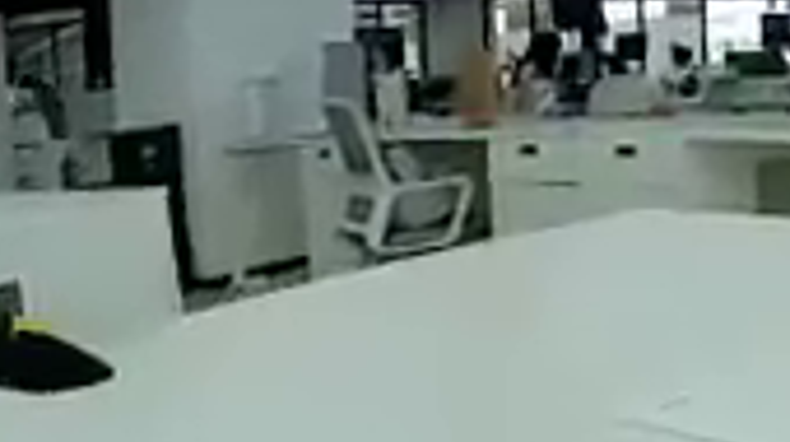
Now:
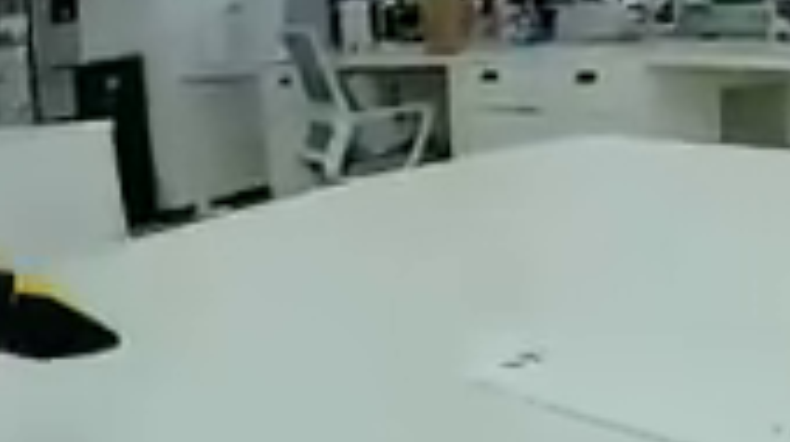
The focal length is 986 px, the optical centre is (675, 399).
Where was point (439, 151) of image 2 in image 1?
[479, 224]
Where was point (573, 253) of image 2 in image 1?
[682, 314]
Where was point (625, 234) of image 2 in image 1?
[724, 297]
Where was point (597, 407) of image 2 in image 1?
[749, 439]
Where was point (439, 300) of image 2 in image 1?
[573, 353]
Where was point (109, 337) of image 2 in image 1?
moved
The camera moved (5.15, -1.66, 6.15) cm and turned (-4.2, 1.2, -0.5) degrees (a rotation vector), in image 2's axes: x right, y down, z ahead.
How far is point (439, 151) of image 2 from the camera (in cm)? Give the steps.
Same point in image 1: (479, 224)
Lens distortion: too large to triangulate
Depth ≈ 322.3 cm
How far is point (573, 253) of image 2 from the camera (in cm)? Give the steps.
Same point in image 1: (682, 314)
Lens distortion: small
Without the rotation = (682, 314) rotated by (4.2, -1.2, 0.5) degrees = (662, 241)
Shift in x = 662 - 573 = 89 px
Pixels from centre = 662 - 675 = -13 px
Depth = (focal length × move right - pixels from centre × move ahead) / shift = (986 × 5.15 - (-13) × 6.15) / 89 = (5077.9 - (-79.95)) / 89 = 5157.85 / 89 = 58.0 cm
